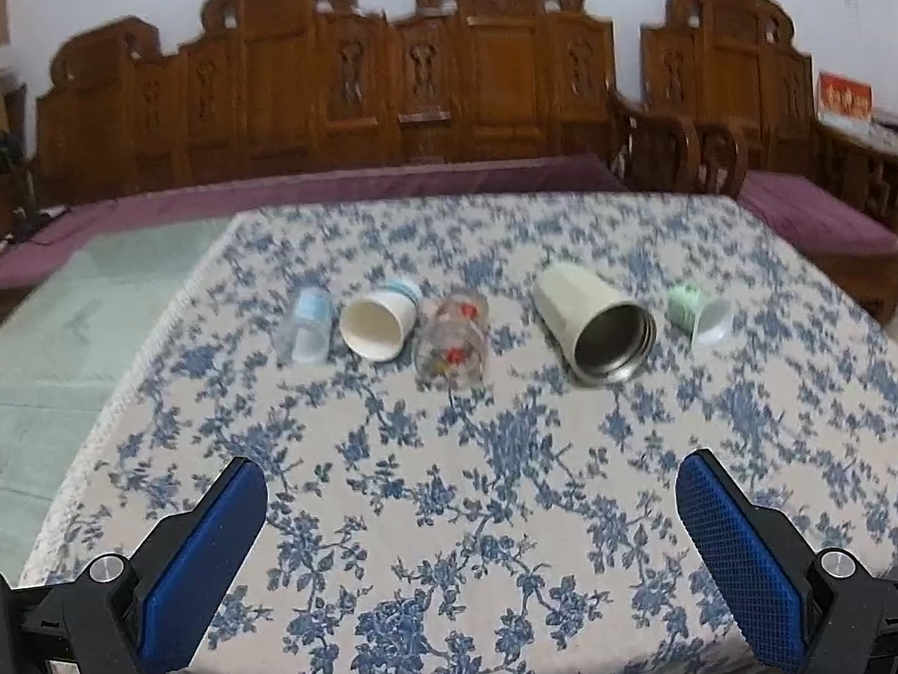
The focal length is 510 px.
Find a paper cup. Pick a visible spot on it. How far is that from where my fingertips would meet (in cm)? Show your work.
Where the fingertips would meet: at (472, 447), depth ≈ 13.1 cm
Paper cup: at (379, 321), depth ≈ 51.4 cm
Forward = object depth - fingertip depth = 51.4 - 13.1 = 38.3 cm
Right of the fingertips ≈ -9.5 cm
Down from the fingertips ≈ -2.8 cm
Distance = sqrt(forward^2 + right^2 + down^2) = sqrt(38.3^2 + (-9.5)^2 + (-2.8)^2) = 39.6 cm
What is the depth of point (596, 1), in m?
1.387
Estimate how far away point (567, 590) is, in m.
0.309
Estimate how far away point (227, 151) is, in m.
1.458
